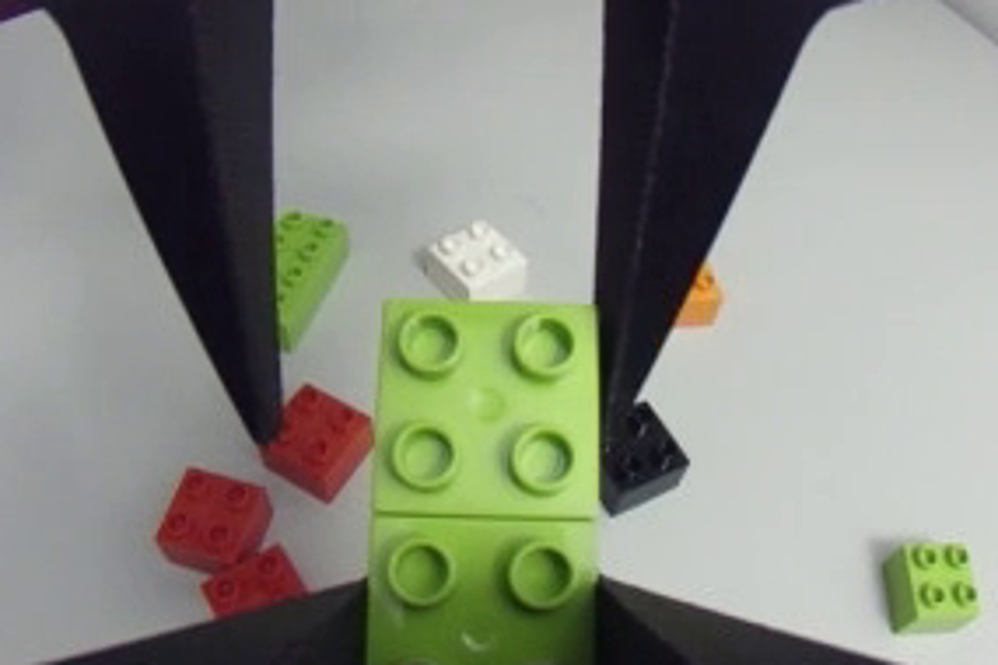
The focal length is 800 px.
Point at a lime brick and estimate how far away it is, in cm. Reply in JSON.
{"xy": [488, 400], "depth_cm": 11.7}
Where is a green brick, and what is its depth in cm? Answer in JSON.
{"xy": [929, 568], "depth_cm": 26.5}
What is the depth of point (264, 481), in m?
0.293
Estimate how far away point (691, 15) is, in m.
0.088
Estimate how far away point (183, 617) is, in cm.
25.8
